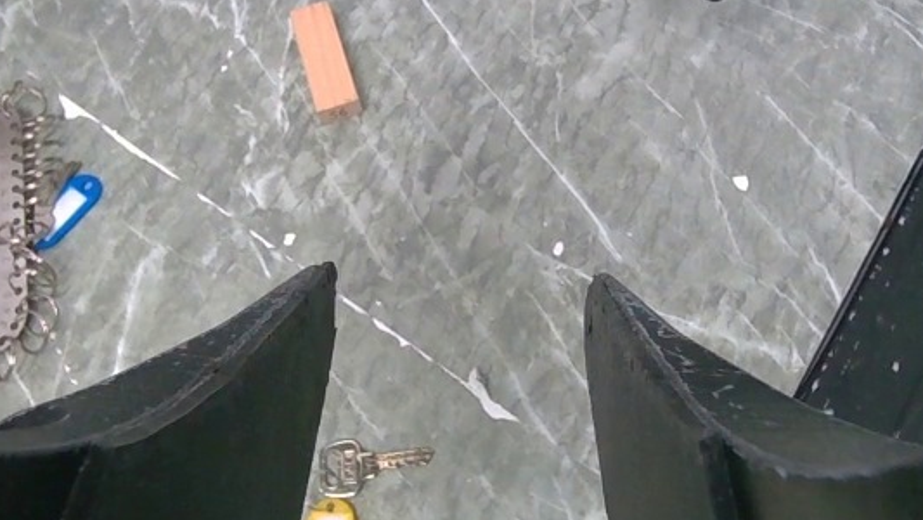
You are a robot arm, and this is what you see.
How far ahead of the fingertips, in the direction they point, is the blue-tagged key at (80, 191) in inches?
7
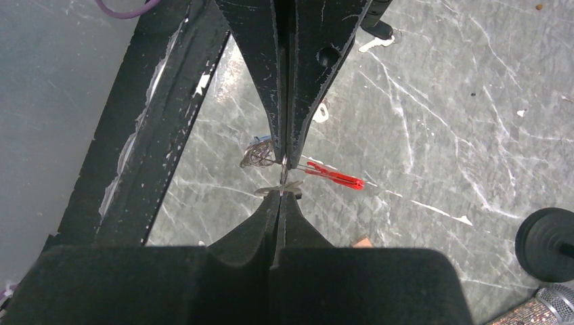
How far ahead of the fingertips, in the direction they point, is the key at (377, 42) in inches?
12
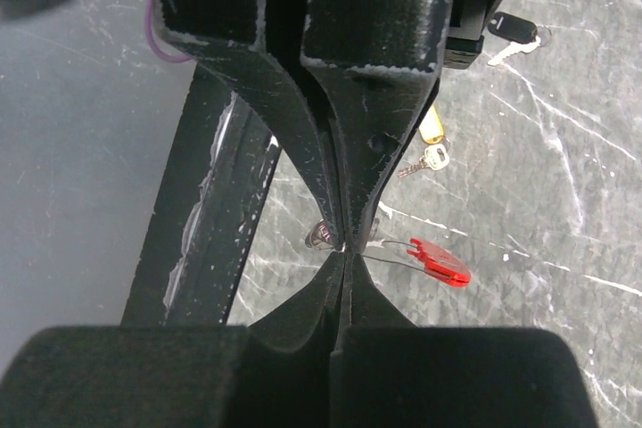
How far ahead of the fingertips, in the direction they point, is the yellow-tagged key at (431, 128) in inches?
9
